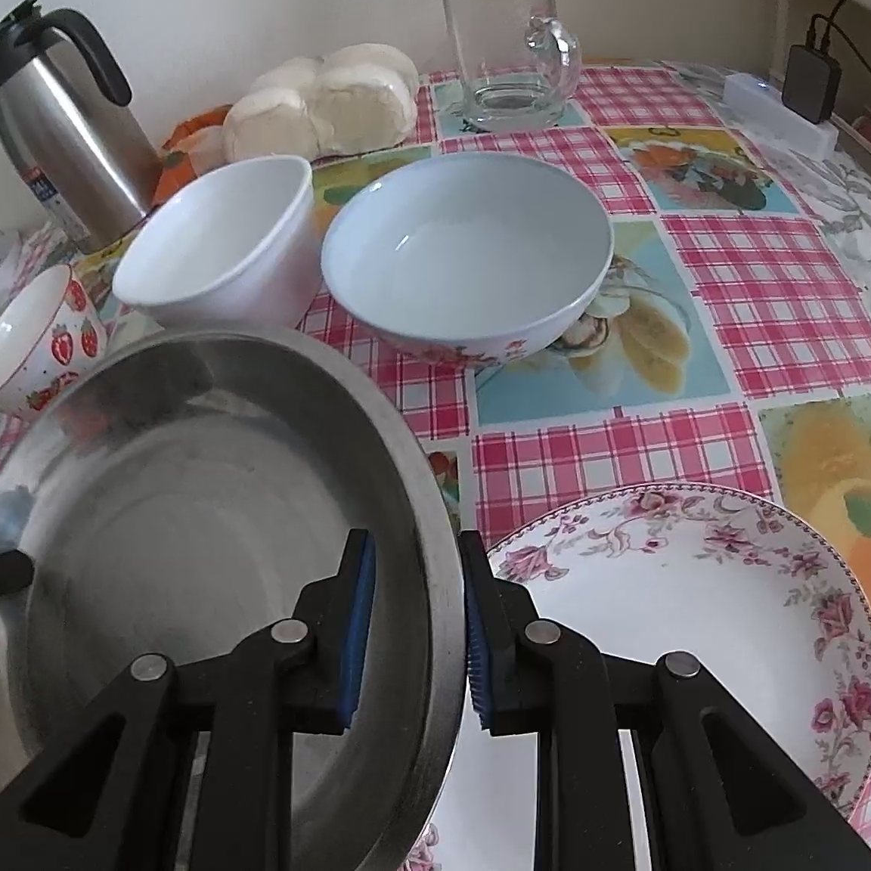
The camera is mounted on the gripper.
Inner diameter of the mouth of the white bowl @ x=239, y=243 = 107 millimeters
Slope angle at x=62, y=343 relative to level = 78 degrees
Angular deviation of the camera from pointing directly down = 28 degrees
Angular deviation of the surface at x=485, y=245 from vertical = 82 degrees
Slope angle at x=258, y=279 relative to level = 78 degrees
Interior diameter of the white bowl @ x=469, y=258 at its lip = 107 millimeters
